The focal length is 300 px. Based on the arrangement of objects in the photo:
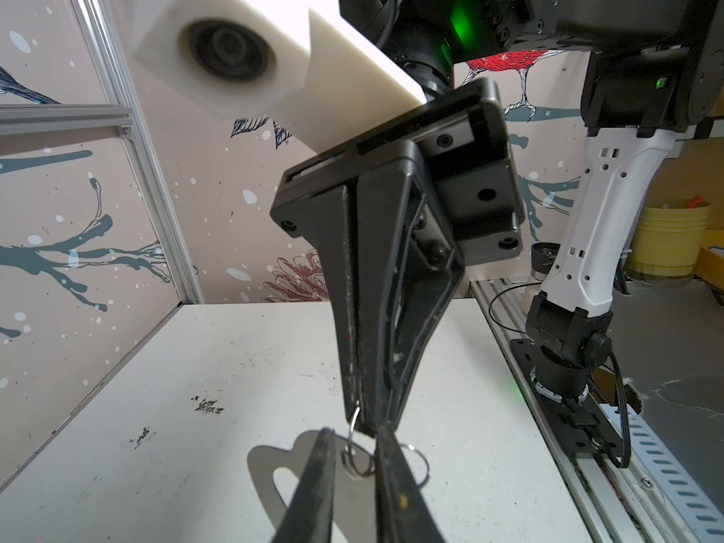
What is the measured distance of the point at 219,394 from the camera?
503mm

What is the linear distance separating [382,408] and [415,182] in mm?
71

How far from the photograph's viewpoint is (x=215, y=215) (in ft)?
2.35

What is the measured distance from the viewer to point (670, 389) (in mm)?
456

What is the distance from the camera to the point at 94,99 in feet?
1.85

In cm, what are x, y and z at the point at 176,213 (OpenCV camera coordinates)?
(-44.9, -13.1, 72.1)

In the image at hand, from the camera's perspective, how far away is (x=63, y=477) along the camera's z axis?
0.40 meters

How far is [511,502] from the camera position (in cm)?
35.0

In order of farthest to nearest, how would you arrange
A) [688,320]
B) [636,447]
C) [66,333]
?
1. [688,320]
2. [66,333]
3. [636,447]

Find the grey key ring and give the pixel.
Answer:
(264, 470)

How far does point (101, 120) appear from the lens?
546 mm

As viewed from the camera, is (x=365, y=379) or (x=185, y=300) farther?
(x=185, y=300)

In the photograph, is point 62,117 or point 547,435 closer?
point 547,435

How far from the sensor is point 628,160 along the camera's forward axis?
12.18 inches

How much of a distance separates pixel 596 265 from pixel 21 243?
2.624 ft

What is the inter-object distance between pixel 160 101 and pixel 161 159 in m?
0.11

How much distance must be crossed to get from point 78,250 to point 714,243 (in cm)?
131.7

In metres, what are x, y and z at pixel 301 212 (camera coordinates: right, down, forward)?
(-0.027, -0.024, 0.133)

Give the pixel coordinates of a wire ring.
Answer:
[353, 423]
